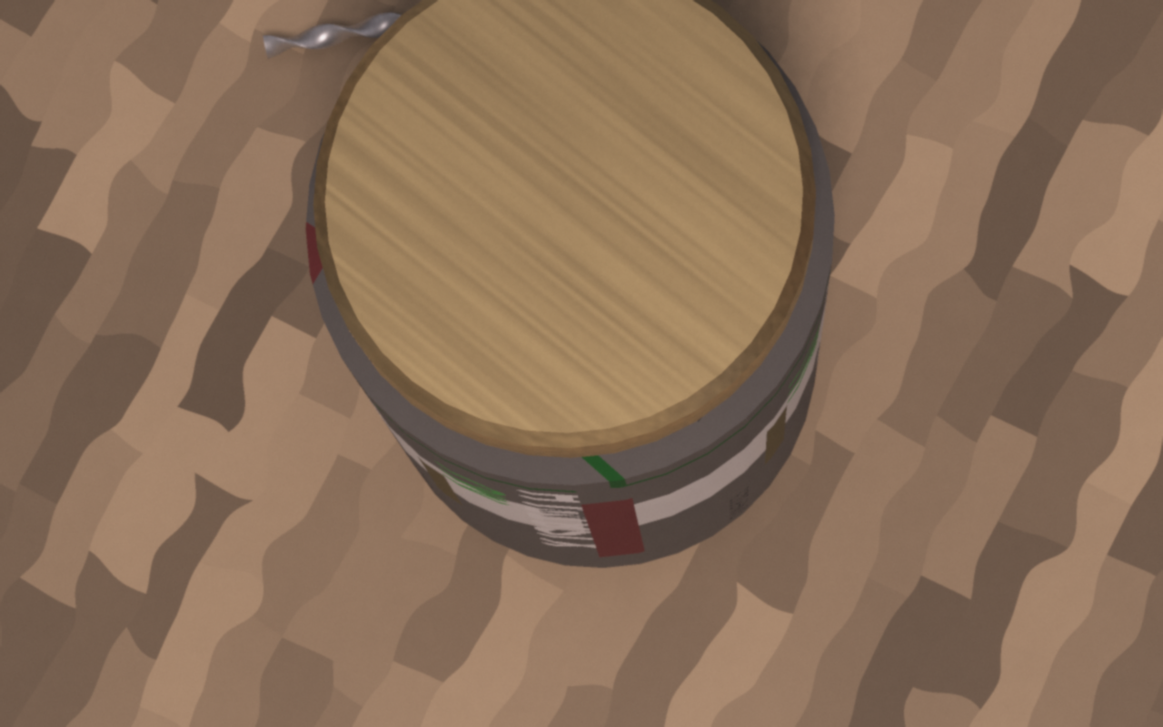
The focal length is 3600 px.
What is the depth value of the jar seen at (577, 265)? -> 21 in.
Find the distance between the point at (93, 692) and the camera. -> 27 in.
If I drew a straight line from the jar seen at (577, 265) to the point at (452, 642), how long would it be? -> 6 in.
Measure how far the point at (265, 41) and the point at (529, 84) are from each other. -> 6 in.
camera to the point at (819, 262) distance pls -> 22 in.
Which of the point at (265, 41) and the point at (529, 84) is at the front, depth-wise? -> The point at (529, 84).
